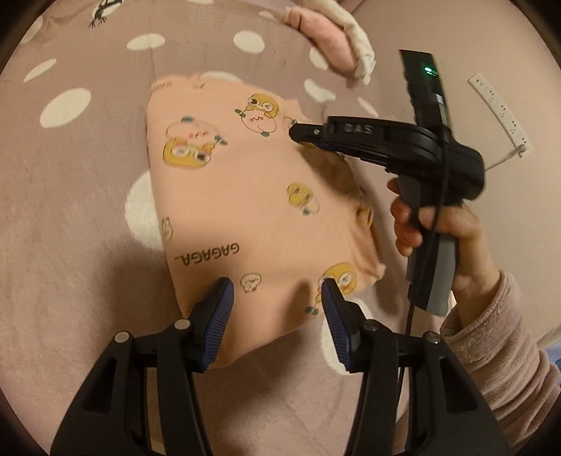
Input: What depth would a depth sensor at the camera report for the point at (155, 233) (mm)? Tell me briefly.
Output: In this image, the depth of the point at (155, 233) is roughly 112 mm.
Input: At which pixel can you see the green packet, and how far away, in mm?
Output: I can't spot any green packet.
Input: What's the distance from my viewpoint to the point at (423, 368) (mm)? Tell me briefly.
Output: The camera sees the point at (423, 368) at a depth of 51 mm.
